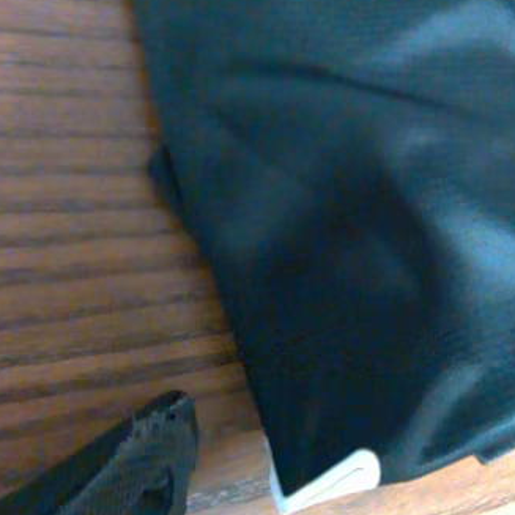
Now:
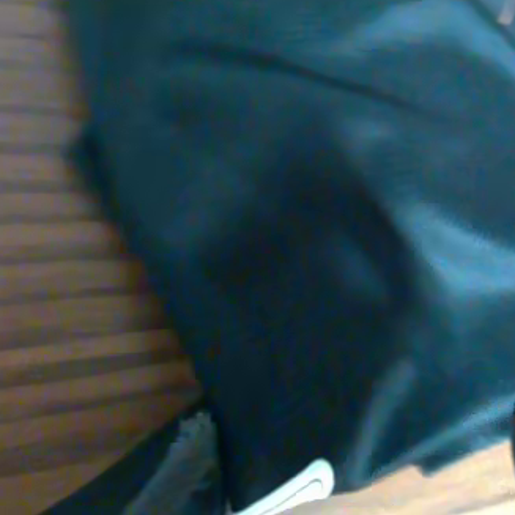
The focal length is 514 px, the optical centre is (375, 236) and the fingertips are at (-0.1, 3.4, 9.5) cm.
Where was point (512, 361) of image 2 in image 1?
out of view
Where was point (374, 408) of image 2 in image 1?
[421, 402]
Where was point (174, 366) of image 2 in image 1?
[235, 365]
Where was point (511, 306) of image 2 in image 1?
out of view
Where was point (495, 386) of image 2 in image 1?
out of view
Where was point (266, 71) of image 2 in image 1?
[317, 82]
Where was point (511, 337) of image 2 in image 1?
out of view
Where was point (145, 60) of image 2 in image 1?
[208, 77]
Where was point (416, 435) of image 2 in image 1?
[475, 425]
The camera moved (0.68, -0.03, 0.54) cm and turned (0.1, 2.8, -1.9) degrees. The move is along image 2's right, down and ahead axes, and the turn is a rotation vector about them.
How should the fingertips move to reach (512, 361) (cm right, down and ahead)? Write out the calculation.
Same point in image 1: out of view, so can't triangulate
Estimated depth ≈ 13.4 cm
Right of the camera = (x - centre x) × depth / focal length = (512 - 375) × 13.4 / 514 = 3.6 cm
Down from the camera = (y - centre y) × depth / focal length = (361 - 236) × 13.4 / 514 = 3.3 cm
From the fingertips = (right, down, depth) - fingertips = (3.6, 3.3, 13.4) - (-0.1, 3.4, 9.5) = (3.7, -0.1, 3.9) cm
Between the fingers? no
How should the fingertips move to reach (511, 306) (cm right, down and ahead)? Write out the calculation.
Same point in image 1: out of view, so can't triangulate
Estimated depth ≈ 13.7 cm
Right of the camera = (x - centre x) × depth / focal length = (511 - 375) × 13.7 / 514 = 3.6 cm
Down from the camera = (y - centre y) × depth / focal length = (306 - 236) × 13.7 / 514 = 1.9 cm
From the fingertips = (right, down, depth) - fingertips = (3.6, 1.9, 13.7) - (-0.1, 3.4, 9.5) = (3.7, -1.5, 4.2) cm
Between the fingers? no
